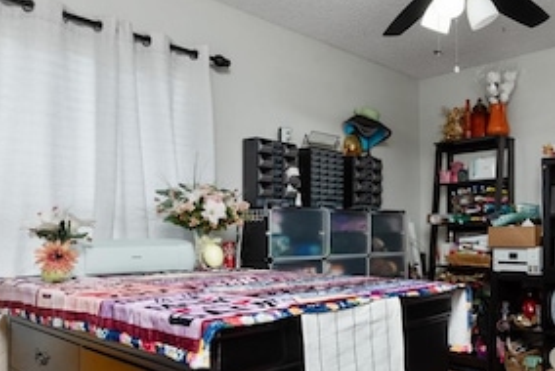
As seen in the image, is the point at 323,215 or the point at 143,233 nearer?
the point at 143,233

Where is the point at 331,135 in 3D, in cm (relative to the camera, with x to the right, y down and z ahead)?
(44, -37, 373)

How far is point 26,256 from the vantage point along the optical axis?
257cm

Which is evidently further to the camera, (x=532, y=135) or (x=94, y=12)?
(x=532, y=135)

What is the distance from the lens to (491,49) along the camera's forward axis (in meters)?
3.77

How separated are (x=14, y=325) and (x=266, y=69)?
7.13 ft

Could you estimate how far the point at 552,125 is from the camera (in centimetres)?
359

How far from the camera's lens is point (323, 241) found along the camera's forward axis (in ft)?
11.0

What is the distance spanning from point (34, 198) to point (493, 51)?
3.30 meters

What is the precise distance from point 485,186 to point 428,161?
2.35 feet

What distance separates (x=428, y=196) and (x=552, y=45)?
1671 millimetres

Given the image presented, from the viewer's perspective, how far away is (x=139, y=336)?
1308 mm

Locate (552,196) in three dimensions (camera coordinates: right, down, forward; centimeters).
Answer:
(194, 7, 313)

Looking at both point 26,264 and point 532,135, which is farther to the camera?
point 532,135

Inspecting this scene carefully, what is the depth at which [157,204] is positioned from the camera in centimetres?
287

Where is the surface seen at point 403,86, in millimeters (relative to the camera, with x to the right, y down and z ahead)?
(1206, -915, 4503)

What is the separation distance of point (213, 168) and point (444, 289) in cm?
187

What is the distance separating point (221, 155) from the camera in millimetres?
3328

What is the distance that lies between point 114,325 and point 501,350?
291cm

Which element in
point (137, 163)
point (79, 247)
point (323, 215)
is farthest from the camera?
point (323, 215)

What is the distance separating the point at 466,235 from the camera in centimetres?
409

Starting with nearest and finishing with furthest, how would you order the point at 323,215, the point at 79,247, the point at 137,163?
the point at 79,247
the point at 137,163
the point at 323,215

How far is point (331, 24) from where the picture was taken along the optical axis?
3596 millimetres
